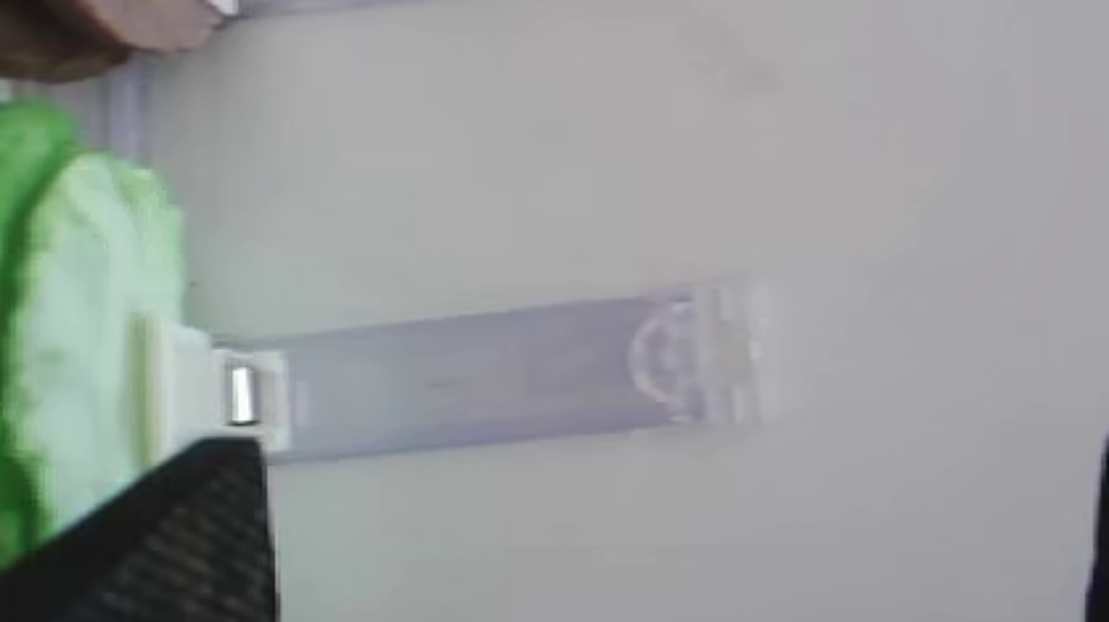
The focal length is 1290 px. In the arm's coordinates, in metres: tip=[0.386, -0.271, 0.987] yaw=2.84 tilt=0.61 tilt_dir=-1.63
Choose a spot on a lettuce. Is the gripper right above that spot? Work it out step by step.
Lettuce: pixel (54, 340)
Going straight down, the gripper lands at: (806, 529)
Offset right in the picture ≈ -0.139 m
Offset up in the picture ≈ 0.035 m
Picture right, in the arm's axes = (cos(yaw), sin(yaw)) = (cos(2.84), sin(2.84)) = (-0.955, 0.297)
Picture up, in the arm's axes = (-sin(yaw), cos(yaw)) = (-0.297, -0.955)
Move = offset right * picture right + offset up * picture up = -0.139 * (-0.955, 0.297) + 0.035 * (-0.297, -0.955) = (0.122, -0.075) m
Target = tip + move = (0.386, -0.271) + (0.122, -0.075) = (0.508, -0.346) m
Distance to move = sqrt(0.122^2 + (-0.075)^2) = 0.143 m
Lined up (within 0.02 m)? 0.143 >= 0.02, so no
